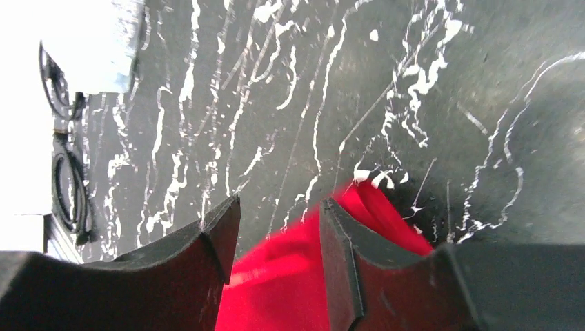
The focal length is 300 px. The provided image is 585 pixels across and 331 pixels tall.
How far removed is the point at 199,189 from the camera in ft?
0.865

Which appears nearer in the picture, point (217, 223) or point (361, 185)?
point (217, 223)

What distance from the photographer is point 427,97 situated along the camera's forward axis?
0.142 m

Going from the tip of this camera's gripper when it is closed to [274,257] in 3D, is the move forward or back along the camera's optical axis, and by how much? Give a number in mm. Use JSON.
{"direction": "forward", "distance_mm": 47}

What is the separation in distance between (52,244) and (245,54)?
63.5 centimetres

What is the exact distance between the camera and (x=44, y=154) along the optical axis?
534 mm

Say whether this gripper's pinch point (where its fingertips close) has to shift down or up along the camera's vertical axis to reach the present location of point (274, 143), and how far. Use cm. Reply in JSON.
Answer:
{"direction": "up", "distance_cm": 3.5}

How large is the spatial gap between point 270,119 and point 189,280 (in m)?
0.142

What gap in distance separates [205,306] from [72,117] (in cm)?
46.4

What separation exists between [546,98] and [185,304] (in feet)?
0.477

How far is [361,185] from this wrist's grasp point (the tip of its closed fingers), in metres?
0.049

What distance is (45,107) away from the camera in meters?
0.505

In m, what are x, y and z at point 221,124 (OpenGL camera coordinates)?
(-0.057, 0.035, -0.236)

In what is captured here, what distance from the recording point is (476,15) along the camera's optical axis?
126 millimetres

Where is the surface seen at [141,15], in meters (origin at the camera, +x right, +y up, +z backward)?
(-0.149, 0.151, -0.291)

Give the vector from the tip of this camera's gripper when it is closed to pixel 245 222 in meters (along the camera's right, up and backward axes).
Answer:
(-0.028, -0.024, -0.080)

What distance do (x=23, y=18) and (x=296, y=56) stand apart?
50.6 centimetres

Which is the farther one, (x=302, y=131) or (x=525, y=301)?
(x=302, y=131)

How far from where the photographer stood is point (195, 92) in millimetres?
252

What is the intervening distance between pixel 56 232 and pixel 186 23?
1.784 feet

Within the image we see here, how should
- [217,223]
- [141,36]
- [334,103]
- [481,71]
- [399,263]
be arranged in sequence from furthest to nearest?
[141,36] → [334,103] → [481,71] → [217,223] → [399,263]

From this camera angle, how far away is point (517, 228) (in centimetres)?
12.5

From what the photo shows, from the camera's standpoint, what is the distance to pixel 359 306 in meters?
0.067

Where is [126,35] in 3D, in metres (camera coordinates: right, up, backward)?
(-0.168, 0.134, -0.298)

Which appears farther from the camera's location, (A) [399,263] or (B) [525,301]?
(A) [399,263]

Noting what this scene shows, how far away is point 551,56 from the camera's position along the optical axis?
11.3cm

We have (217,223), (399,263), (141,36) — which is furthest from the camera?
(141,36)
